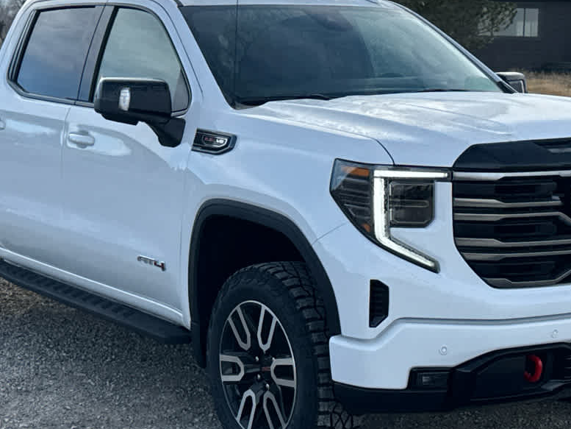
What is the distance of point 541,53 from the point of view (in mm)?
41994

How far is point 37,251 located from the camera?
604cm

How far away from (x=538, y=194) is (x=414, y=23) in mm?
2201

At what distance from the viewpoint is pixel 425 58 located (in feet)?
18.8

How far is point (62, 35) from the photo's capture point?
20.2 ft

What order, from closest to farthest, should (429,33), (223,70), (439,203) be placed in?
1. (439,203)
2. (223,70)
3. (429,33)

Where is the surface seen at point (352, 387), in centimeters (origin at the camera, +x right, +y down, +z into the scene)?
(24, 62, 413)

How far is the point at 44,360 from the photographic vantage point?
6268mm

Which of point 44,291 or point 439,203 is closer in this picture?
point 439,203

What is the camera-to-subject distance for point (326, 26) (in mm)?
5618

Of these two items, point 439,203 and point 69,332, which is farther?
point 69,332

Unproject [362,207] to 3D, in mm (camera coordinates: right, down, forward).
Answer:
(276, -24, 4078)

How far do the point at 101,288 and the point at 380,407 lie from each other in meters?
1.95

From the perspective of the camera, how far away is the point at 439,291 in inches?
158

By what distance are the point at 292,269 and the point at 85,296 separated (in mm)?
1641

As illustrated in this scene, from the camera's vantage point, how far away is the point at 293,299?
171 inches

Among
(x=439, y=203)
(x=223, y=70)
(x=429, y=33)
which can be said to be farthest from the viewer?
(x=429, y=33)

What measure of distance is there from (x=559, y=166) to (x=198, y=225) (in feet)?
4.94

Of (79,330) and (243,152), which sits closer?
(243,152)

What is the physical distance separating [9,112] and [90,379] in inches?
59.6

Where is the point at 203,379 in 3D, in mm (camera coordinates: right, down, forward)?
(-418, 843, 5880)

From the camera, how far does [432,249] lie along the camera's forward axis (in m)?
4.04

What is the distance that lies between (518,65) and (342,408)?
3892 cm
